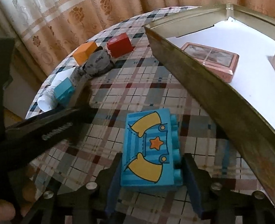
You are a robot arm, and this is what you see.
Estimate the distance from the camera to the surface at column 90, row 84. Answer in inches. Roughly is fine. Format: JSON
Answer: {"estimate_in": 10}
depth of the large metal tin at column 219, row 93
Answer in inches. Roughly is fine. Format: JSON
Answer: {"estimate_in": 4}
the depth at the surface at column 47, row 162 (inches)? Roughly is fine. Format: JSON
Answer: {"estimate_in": 7}
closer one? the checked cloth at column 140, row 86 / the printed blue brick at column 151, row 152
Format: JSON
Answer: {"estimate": "printed blue brick"}
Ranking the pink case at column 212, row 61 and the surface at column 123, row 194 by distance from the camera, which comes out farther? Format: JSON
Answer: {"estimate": "pink case at column 212, row 61"}
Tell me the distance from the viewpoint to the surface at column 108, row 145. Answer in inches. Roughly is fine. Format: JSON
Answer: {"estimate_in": 6}
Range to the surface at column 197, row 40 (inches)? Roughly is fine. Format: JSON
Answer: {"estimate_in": 8}
